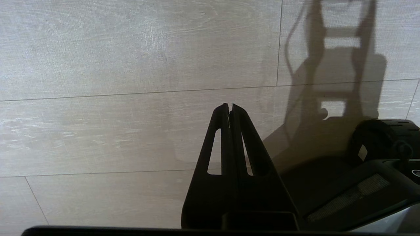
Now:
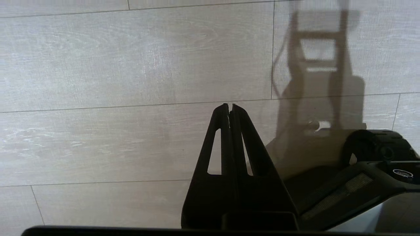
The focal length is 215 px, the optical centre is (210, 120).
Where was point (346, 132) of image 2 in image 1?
[356, 121]
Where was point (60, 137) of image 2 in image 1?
[49, 128]
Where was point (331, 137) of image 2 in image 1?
[339, 126]
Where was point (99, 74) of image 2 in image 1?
[85, 59]
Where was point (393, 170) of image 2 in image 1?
[412, 171]
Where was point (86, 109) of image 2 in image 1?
[74, 98]
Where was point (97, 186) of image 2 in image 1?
[94, 176]
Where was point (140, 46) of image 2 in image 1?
[130, 26]
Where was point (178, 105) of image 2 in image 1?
[174, 93]
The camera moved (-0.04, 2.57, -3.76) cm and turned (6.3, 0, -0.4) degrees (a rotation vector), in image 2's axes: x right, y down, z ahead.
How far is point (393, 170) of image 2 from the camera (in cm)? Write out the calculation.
In image 1: (412, 171)
Lens distortion: small
Without the rotation = (412, 171) rotated by (-6.3, 0, 0.4) degrees = (418, 198)
Parallax in y = 198 − 170 = 28 px
Pixels from centre = 198 − 120 = 78 px
Depth = (focal length × move down − pixels from centre × move ahead) ÷ parallax = (215 × 2.57 − 78 × (-3.76)) ÷ 28 = (552.55 − (-293.28)) ÷ 28 = 845.83 ÷ 28 = 30.2 cm
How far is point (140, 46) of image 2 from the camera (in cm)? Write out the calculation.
In image 1: (130, 26)
Lens distortion: small
Without the rotation = (130, 26) rotated by (-6.3, 0, 0.4) degrees = (134, 52)
Parallax in x = 134 − 140 = -6 px, too small to triangulate
Depth by eye ≈ 44.2 cm
